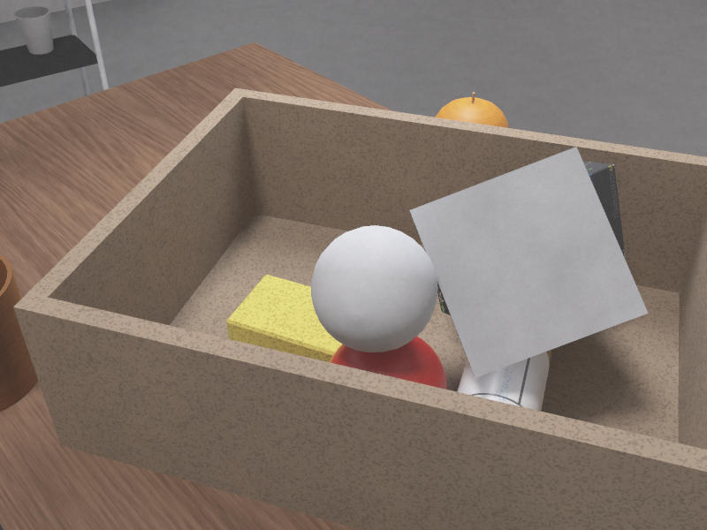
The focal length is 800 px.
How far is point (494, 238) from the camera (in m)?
0.478
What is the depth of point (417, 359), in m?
0.485
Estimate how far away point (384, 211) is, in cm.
69.2
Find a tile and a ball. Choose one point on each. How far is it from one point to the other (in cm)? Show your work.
Tile: pixel (528, 262), depth: about 47.4 cm
Ball: pixel (374, 289), depth: about 43.5 cm
Gap across the image: about 9.3 cm
Depth gap = 47.4 - 43.5 = 3.9 cm
Total distance = sqrt(gap across the image^2 + depth gap^2) = sqrt(9.3^2 + 3.9^2) = 10.1 cm
